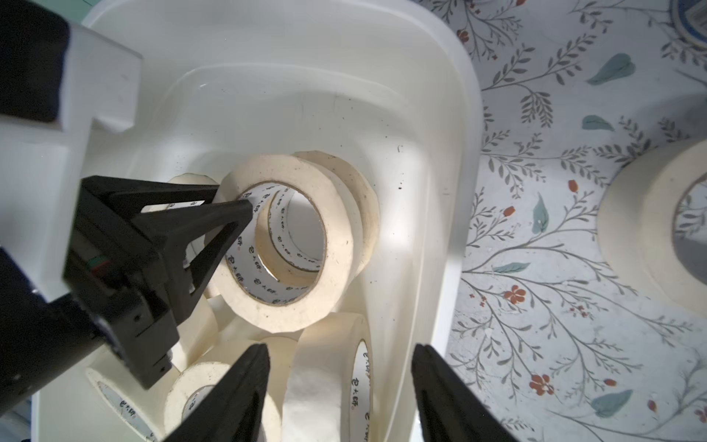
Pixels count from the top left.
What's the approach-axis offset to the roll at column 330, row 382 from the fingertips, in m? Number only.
0.028
